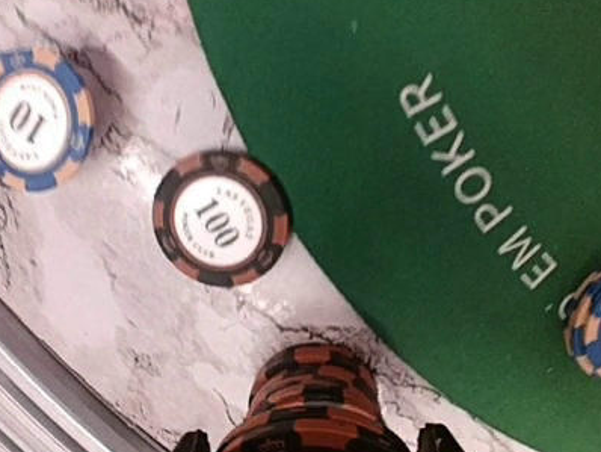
Query: Could you tell me how far apart point (426, 248) and point (109, 448) really are?
Result: 5 inches
Query: Point (112, 334) further away than point (450, 171)? True or false?
Result: True
Query: how far is it point (530, 360) to point (298, 115)
Result: 4 inches
Query: I'd like to know which is nearer the camera: point (109, 448) or point (263, 236).
Result: Point (263, 236)
Query: How far does point (426, 248) lie from the point of view of this shot?
Result: 6 inches
Query: Tell me the distance from the viewpoint to point (530, 360).
Result: 6 inches
Query: How far off is point (298, 115) from whoever took this picture?
Result: 5 inches
